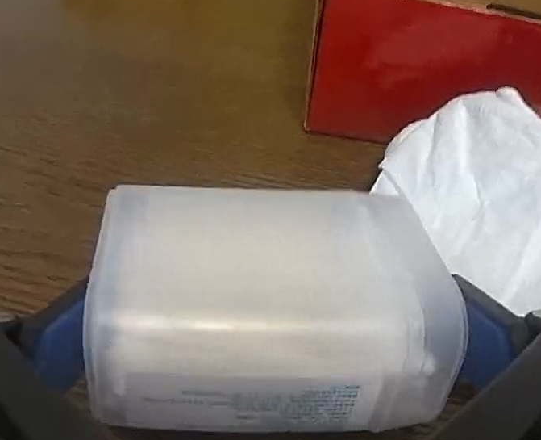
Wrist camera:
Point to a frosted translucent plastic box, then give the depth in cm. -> x=272, y=308, 12 centimeters
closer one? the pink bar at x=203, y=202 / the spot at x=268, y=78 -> not in frame
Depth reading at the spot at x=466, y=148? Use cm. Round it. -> 17 centimeters
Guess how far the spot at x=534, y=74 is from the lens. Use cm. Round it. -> 23 centimeters
